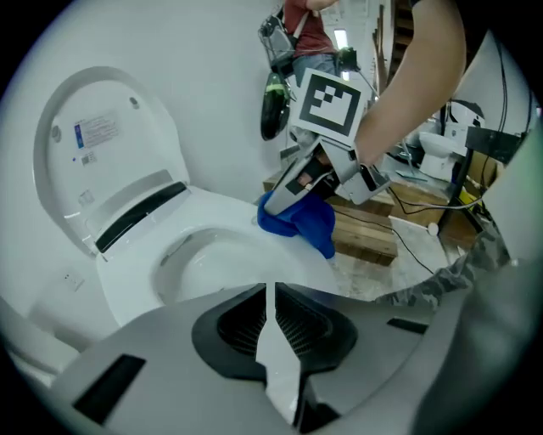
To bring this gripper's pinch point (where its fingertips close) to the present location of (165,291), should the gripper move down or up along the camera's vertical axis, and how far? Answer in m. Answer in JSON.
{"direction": "down", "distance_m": 0.156}

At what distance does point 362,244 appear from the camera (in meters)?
0.584

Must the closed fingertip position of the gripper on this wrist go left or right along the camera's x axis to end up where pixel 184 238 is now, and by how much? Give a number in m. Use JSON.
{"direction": "left", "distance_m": 0.241}

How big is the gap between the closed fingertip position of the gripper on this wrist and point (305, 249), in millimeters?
135

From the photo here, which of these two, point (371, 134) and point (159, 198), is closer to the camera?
point (371, 134)

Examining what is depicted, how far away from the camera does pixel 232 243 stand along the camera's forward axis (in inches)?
15.59

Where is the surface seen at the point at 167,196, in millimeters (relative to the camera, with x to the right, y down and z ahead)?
(-298, -64, 308)

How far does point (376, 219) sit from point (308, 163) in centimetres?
85.7

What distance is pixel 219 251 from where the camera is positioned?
0.423 metres

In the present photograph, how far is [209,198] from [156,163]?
230mm

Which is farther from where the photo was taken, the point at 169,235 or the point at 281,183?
the point at 169,235

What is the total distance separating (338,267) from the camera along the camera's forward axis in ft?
1.985

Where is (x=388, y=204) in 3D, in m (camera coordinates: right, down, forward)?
(0.767, -0.095, 0.671)

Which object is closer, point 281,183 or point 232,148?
point 281,183

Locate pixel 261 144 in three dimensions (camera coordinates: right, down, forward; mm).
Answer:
(-77, -593, 946)

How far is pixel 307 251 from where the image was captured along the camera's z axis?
23.0cm

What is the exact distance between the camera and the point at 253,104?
0.735 m

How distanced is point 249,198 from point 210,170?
1.331 feet

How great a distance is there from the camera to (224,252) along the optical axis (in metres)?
0.421

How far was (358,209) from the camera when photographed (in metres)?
0.801

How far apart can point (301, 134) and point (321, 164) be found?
52 mm

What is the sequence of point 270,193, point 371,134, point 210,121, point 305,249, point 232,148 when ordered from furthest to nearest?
point 232,148
point 210,121
point 305,249
point 270,193
point 371,134

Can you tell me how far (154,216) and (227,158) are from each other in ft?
1.901

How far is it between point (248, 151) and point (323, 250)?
866 mm

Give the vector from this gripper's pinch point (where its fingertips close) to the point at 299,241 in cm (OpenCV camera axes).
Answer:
(4.7, -1.0, 13.0)

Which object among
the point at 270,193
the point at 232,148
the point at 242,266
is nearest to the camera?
the point at 270,193

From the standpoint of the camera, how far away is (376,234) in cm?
61.0
